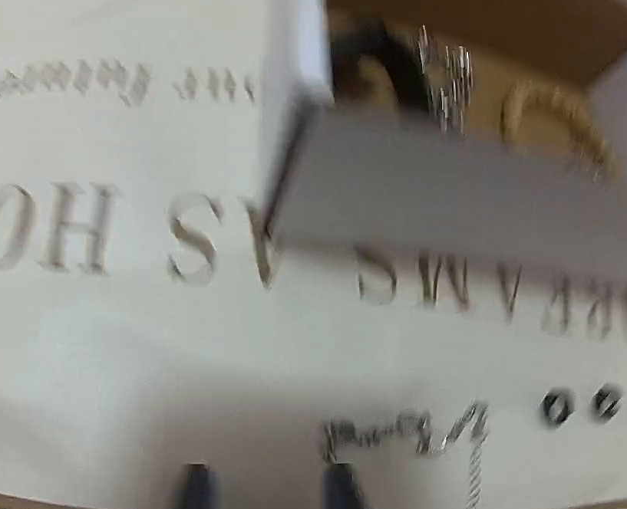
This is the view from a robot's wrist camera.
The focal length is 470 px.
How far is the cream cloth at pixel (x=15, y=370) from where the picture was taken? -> Roughly 116 millimeters from the viewpoint.
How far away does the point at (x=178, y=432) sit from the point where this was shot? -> 122 millimeters.
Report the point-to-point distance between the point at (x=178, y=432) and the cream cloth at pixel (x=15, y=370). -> I'd say 54 millimeters.
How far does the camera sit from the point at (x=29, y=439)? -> It's roughly 110 millimeters from the lens.
